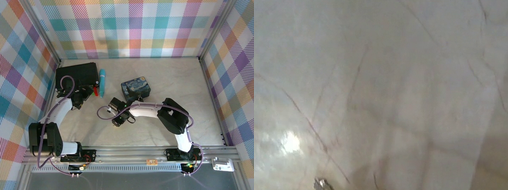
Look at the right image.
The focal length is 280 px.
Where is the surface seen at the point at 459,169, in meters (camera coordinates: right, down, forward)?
(0.026, 0.024, 0.087)

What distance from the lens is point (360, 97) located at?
93mm

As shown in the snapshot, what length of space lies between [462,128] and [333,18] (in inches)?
2.15

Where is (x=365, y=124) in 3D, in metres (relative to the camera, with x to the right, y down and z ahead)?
(-0.005, 0.010, 0.093)

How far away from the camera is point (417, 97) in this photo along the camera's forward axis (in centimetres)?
8.9

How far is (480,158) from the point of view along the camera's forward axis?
86 mm

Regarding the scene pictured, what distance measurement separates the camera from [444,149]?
0.289ft

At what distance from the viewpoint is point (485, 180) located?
86mm

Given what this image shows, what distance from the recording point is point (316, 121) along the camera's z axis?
9.6 cm

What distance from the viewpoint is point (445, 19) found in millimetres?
87

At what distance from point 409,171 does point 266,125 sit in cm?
5.3

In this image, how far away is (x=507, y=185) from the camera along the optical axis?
0.085 meters

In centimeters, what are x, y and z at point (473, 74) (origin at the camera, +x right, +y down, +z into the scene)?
(2.9, -0.6, 8.6)

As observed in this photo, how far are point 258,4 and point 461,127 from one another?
0.257ft

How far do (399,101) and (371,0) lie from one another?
33mm

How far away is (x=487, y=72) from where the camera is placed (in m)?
0.085

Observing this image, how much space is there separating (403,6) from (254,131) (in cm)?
6.7

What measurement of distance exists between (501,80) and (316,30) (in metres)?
0.061
